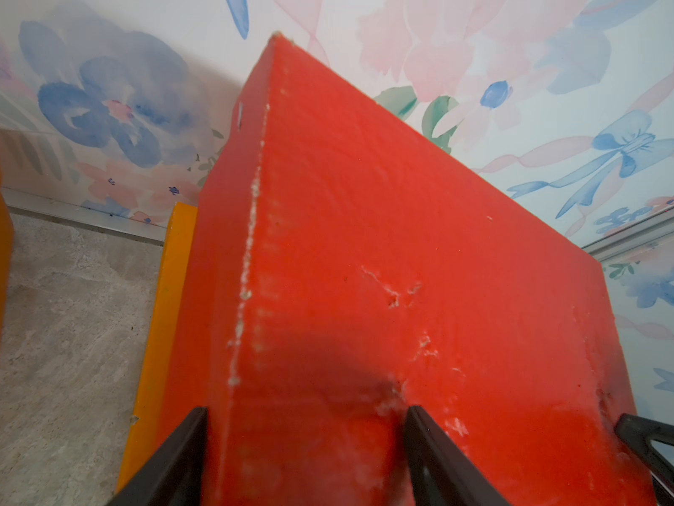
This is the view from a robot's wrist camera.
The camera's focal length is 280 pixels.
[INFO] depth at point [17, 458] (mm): 200
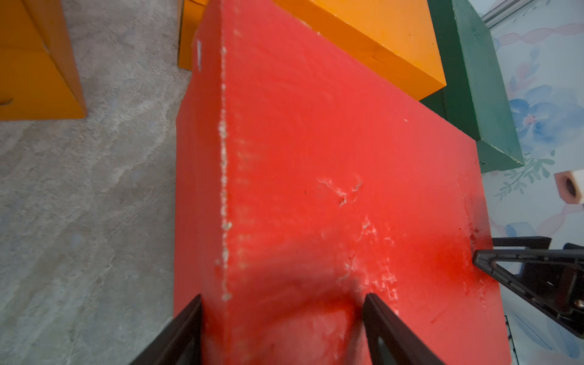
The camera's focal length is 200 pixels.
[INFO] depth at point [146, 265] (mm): 171
